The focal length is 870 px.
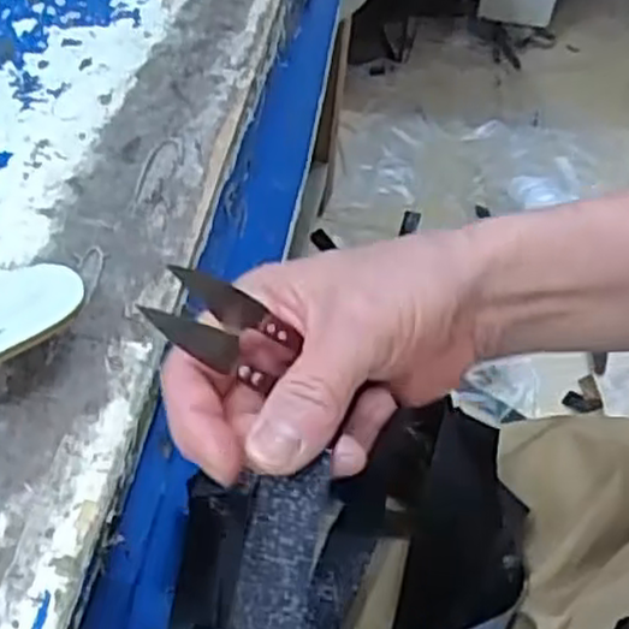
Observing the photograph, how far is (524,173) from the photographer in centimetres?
132.6

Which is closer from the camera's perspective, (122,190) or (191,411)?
(191,411)

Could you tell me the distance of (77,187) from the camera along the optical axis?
0.415 meters

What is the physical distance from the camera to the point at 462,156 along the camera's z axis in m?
1.356

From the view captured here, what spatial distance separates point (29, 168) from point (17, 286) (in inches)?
3.52

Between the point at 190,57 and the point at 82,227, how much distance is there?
0.130 meters

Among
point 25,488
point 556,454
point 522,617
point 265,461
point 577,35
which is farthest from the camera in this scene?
point 577,35

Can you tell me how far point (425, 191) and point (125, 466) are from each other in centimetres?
103.6

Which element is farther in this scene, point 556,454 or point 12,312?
point 556,454

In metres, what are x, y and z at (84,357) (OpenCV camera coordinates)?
(-0.097, 0.018, 0.360)

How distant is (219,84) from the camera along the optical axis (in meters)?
0.459

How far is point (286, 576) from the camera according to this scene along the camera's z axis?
0.400 m

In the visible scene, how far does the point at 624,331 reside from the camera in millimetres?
339

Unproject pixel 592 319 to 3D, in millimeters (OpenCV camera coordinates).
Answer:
(100, 2, 333)

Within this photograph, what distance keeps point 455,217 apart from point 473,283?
1041 millimetres

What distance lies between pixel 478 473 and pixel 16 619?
0.216 metres

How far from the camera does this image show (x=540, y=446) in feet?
1.500

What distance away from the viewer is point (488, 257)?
0.999 feet

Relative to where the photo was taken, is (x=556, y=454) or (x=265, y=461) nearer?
(x=265, y=461)

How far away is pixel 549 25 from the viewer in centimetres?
151.0

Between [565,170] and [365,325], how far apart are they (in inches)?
45.44

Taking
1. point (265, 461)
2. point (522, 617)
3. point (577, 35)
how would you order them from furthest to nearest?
1. point (577, 35)
2. point (522, 617)
3. point (265, 461)

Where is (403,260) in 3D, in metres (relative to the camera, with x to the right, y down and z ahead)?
(0.029, -0.018, 0.292)
